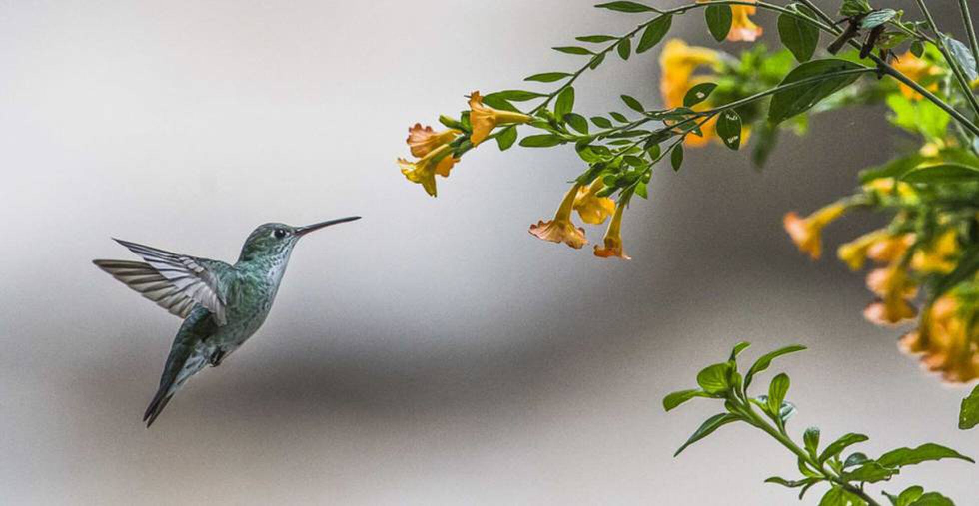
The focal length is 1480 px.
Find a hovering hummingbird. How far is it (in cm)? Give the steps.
Pixel: (210, 297)
Endpoints: (143, 416), (358, 216)
Size in the image = sqrt((358 - 143)**2 + (416 - 216)**2) = 294 px
Physical size ~ 9.9 cm
Depth = focal length * physical size / size in the image = 1480 * 9.9 / 294 = 49.8 cm
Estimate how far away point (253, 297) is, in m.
0.494
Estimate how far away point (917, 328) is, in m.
0.580
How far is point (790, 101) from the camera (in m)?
0.424
